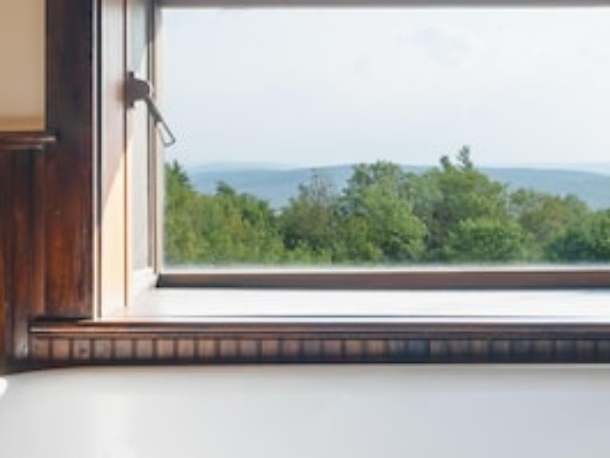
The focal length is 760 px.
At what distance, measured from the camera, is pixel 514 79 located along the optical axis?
75.7 inches

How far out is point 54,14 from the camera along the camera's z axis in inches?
65.3

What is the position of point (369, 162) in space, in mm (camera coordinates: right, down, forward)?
(175, -178, 1991)

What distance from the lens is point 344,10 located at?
1979mm

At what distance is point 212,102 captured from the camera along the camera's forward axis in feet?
6.71

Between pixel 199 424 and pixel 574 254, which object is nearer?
pixel 199 424

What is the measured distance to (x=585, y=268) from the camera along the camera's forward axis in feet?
6.32

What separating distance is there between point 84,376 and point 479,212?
1020 mm

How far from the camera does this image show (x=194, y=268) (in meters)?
2.08

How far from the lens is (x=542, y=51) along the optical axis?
6.26 feet

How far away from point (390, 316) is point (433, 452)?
300 mm

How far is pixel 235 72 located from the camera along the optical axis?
6.67 feet

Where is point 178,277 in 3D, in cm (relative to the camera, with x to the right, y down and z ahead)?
(-32, 12, 206)

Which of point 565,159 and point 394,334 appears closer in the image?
point 394,334

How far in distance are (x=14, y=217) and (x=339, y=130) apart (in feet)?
2.60

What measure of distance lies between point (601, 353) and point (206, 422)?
815mm

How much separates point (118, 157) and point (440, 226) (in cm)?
82

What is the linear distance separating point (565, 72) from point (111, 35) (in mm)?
1125

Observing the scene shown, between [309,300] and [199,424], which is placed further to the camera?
[309,300]

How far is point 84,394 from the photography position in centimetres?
158

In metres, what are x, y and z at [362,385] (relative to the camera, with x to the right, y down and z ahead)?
(0.12, 0.31, 1.52)
